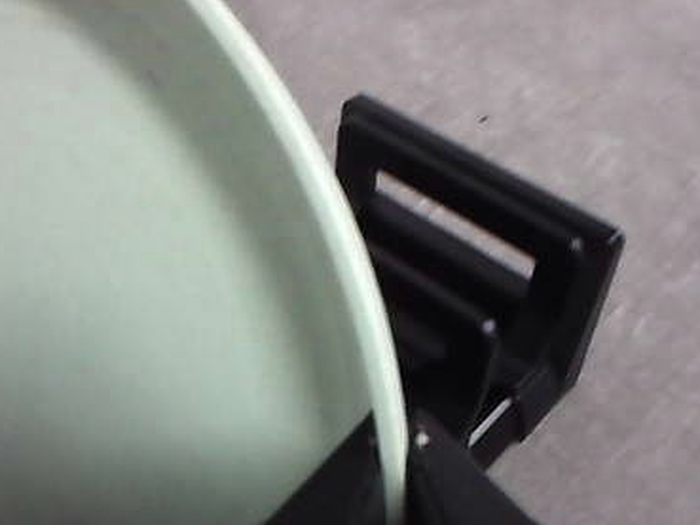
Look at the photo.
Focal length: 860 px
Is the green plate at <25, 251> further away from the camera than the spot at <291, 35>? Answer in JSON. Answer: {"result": false}
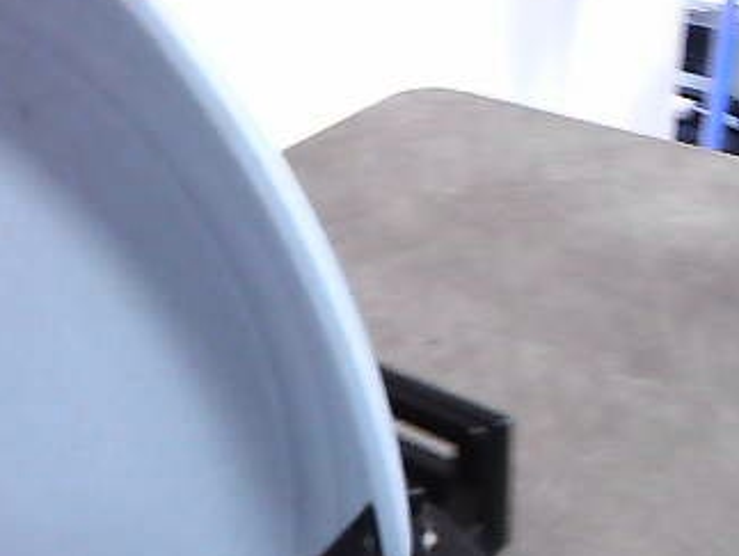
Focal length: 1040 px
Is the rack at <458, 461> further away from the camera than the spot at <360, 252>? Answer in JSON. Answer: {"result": false}
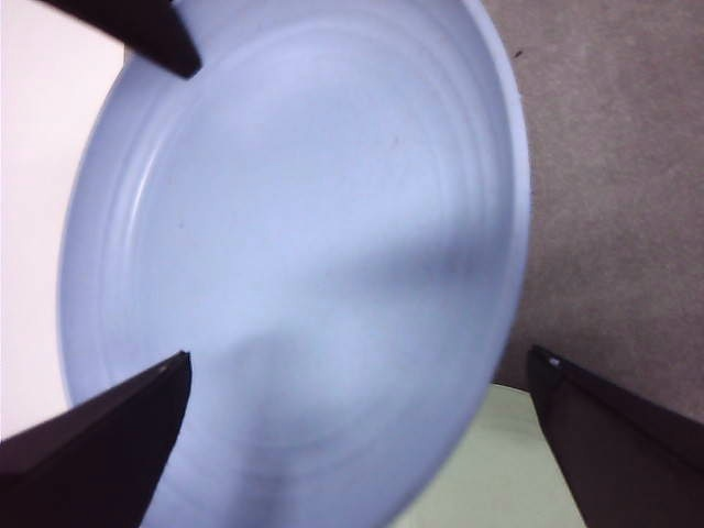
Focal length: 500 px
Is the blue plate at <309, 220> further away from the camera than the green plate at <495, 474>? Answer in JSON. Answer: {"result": false}
